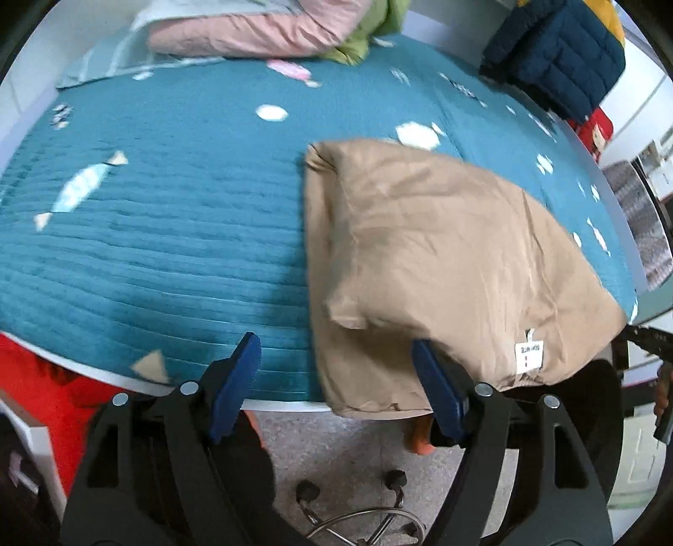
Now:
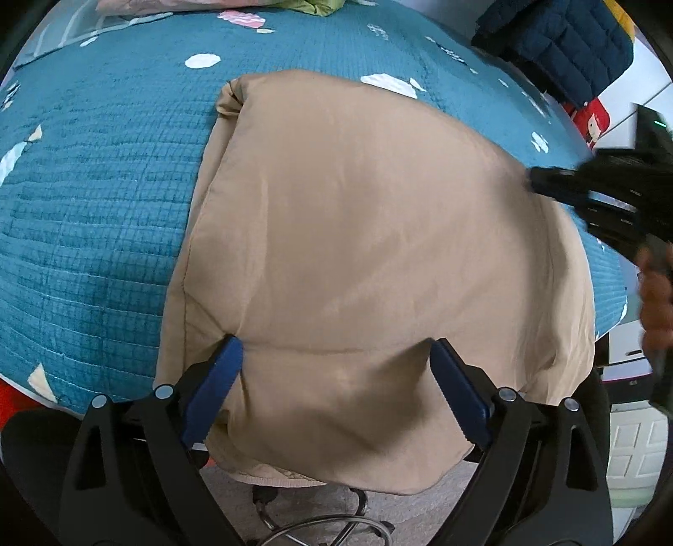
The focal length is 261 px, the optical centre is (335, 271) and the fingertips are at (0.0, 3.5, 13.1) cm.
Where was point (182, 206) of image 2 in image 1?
[295, 232]
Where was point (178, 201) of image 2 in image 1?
[291, 229]
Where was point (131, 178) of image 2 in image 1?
[243, 209]
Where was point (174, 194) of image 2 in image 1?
[286, 224]
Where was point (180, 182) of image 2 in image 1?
[288, 215]
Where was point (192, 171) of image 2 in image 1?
[296, 208]
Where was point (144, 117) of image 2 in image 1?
[237, 158]
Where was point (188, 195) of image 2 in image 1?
[298, 225]
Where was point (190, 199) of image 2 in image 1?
[302, 228]
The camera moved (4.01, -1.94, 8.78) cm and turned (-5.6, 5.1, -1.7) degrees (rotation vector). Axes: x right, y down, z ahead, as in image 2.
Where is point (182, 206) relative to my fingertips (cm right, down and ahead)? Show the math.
Same point in image 1: (295, 232)
Lens distortion: too large to triangulate
Estimated depth ≈ 14.5 cm
Right of the camera ≈ -10.0 cm
Down from the camera ≈ -4.3 cm
From the fingertips = (right, down, depth) - fingertips = (-10.0, -4.3, 14.5) - (0.0, 3.5, 13.1) = (-10.0, -7.8, 1.4) cm
Would closing now pinch that exact spot? no
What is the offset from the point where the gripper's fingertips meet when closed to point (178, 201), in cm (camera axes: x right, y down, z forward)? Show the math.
Same point in image 1: (291, 229)
Lens distortion: too large to triangulate
Estimated depth ≈ 14.5 cm
Right of the camera ≈ -10.4 cm
Down from the camera ≈ -4.6 cm
From the fingertips = (right, down, depth) - fingertips = (-10.4, -4.6, 14.5) - (0.0, 3.5, 13.1) = (-10.4, -8.1, 1.4) cm
Would closing now pinch that exact spot? no
